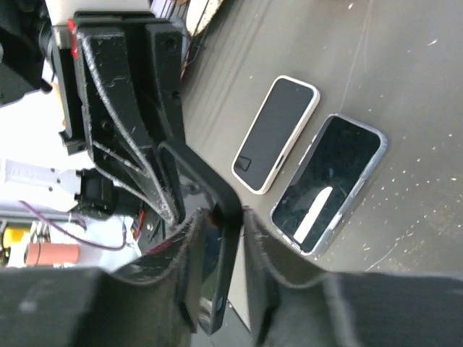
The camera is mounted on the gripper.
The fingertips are 187 millimeters off the table.
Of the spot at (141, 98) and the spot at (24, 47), the spot at (24, 47) is higher.
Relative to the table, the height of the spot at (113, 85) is 239 millimeters.
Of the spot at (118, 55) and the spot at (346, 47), the spot at (346, 47) is lower.
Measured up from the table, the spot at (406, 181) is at 0 millimeters.
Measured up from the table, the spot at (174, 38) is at 212 millimeters.
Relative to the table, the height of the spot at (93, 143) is 231 millimeters.
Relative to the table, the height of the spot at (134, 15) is 232 millimeters.
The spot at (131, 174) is 202 millimeters above the table.
